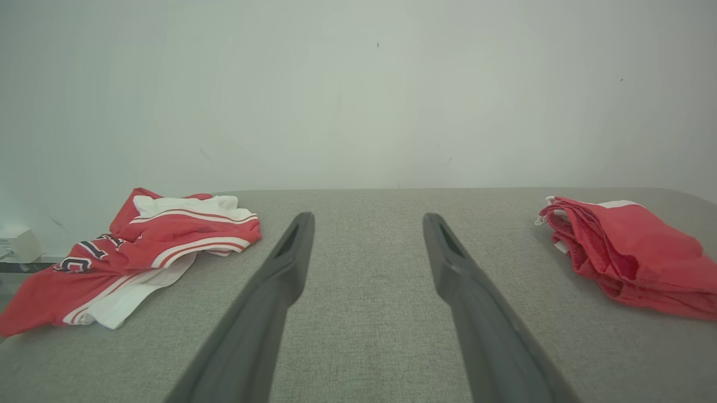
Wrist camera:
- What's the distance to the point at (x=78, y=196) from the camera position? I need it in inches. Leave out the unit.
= 26.6
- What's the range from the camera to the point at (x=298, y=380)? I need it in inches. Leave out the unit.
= 7.7
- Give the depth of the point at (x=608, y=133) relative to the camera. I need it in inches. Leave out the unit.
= 25.6
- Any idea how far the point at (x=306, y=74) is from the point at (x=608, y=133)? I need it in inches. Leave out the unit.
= 28.7
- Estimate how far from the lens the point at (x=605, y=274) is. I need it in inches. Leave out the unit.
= 9.4
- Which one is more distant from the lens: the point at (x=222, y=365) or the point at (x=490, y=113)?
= point at (x=490, y=113)
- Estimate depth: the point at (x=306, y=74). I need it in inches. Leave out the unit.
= 22.7
